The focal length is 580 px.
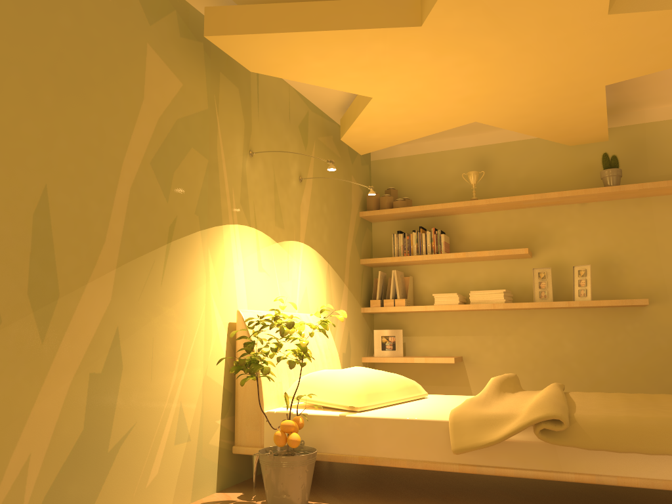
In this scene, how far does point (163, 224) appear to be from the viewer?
8.57 feet

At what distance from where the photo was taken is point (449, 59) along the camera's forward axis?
2996 millimetres

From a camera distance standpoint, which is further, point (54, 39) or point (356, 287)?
point (356, 287)

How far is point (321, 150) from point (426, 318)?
5.44 ft

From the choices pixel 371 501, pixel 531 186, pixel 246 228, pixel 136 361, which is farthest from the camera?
pixel 531 186

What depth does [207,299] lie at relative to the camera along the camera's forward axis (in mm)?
2877

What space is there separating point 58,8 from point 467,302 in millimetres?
3554

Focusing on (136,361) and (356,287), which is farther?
(356,287)

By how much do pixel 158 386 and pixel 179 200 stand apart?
85 cm

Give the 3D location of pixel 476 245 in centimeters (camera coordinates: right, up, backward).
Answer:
(114, 6, -475)

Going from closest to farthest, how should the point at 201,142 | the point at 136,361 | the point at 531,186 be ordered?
the point at 136,361 → the point at 201,142 → the point at 531,186

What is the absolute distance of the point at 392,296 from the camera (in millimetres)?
4714

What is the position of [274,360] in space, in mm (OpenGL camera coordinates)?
(-327, -578, -3098)

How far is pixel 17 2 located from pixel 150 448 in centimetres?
177

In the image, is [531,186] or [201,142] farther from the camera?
[531,186]

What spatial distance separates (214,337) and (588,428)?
1.73m

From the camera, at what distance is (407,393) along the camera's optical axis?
10.6 ft

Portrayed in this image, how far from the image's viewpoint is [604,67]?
3105mm

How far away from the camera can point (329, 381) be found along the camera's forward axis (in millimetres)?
2998

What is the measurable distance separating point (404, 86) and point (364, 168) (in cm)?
175

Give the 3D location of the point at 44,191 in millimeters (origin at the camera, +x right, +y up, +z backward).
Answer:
(-1027, 214, -2054)

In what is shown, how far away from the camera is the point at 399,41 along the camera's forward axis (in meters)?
2.80

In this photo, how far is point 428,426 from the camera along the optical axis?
2.55m
